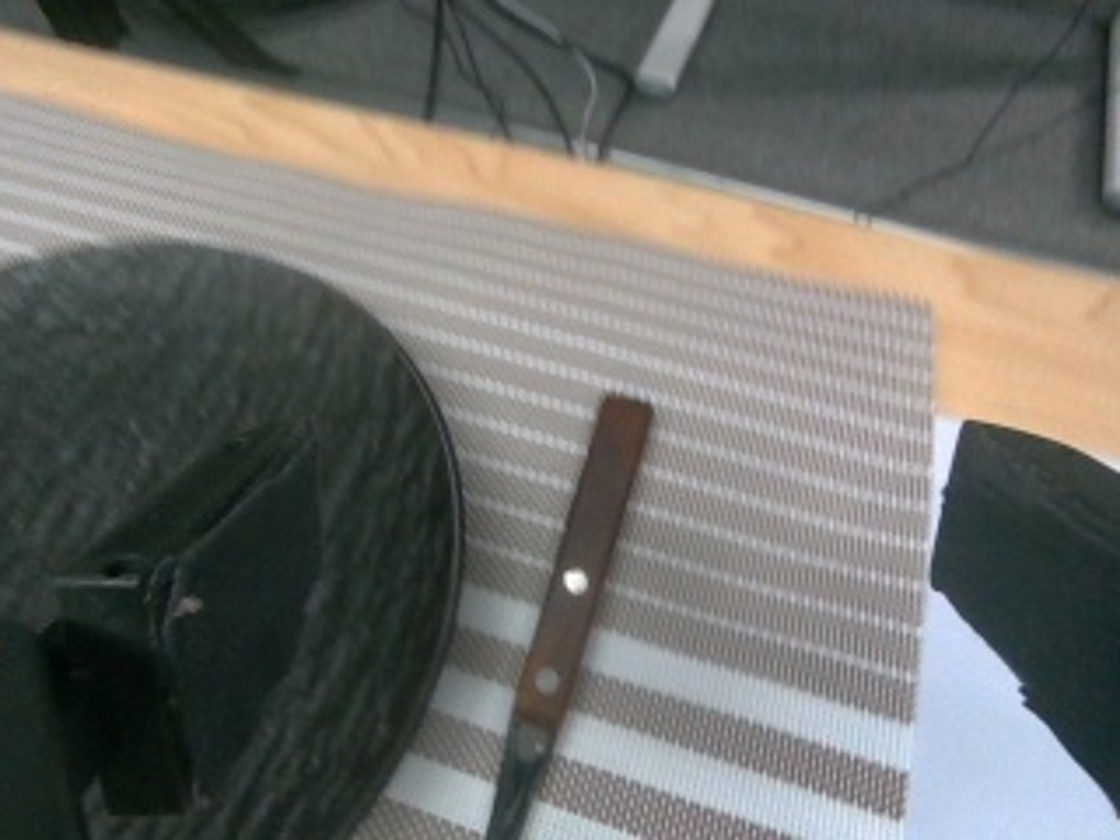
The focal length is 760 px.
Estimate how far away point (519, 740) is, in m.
0.188
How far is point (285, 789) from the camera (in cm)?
17.1
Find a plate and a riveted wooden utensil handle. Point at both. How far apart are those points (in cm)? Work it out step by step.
Plate: at (19, 404), depth ≈ 22.5 cm
Riveted wooden utensil handle: at (610, 463), depth ≈ 22.1 cm
Difference in the image plane ≈ 17.6 cm
Depth difference = 22.5 − 22.1 = 0.4 cm
Straight-line distance = √(difference in the image plane² + depth difference²) = √(17.6² + 0.4²) = 17.6 cm
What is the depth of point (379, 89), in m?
1.305
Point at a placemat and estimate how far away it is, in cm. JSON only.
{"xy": [740, 726], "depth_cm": 19.3}
